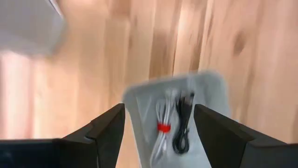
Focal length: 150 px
(1) Depth comparison between the spot at (211, 156) and the spot at (131, 89): which is farther? Answer in a sentence.
Solution: The spot at (131, 89), it's more distant.
(2) How far does the camera sit from the spot at (161, 49), in metres? Round it. Tell me briefly.
Solution: Roughly 0.28 metres from the viewpoint.
(3) What is the distance between the camera and the spot at (40, 109), in metres? Round it. Tell me briefly.
Solution: 0.31 metres.
(4) Does the spot at (160, 101) sit beyond the 0.17 metres mark from the camera? Answer yes or no.
Solution: yes
(5) What is the true 3D distance from the spot at (160, 101) to the spot at (40, 109), in metres? Round it. Tell me briefly.
Solution: Roughly 0.25 metres in a straight line.
(6) Could you estimate how far the spot at (105, 57) is from the camera, in metres? Round it. Tell me briefly.
Solution: About 0.29 metres.
